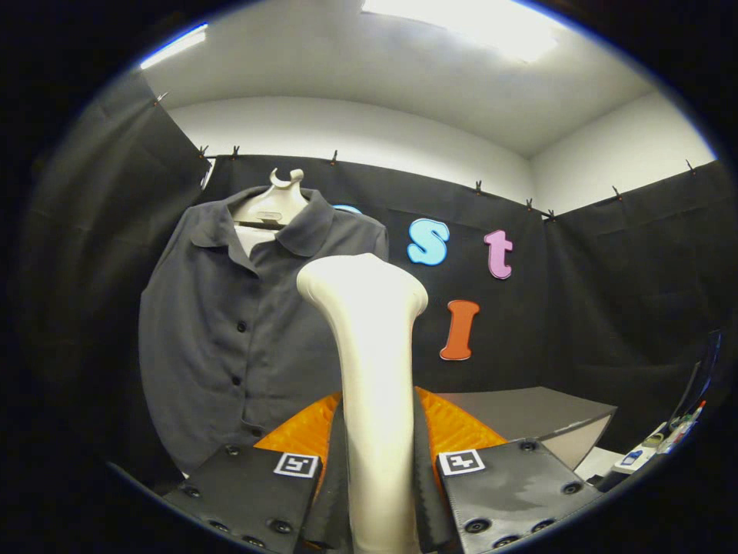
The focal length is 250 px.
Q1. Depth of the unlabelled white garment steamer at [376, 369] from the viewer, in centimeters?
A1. I'd estimate 11.1 centimeters.

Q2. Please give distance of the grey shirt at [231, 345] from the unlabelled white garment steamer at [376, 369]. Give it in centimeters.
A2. roughly 31.1 centimeters

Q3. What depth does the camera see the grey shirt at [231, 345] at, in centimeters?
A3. 32.8 centimeters from the camera.

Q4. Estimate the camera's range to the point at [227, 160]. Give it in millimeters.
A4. Approximately 1233 millimeters.

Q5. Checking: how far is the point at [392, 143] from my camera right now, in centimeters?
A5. Close to 202.5 centimeters.

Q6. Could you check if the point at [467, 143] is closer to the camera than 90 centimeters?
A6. no

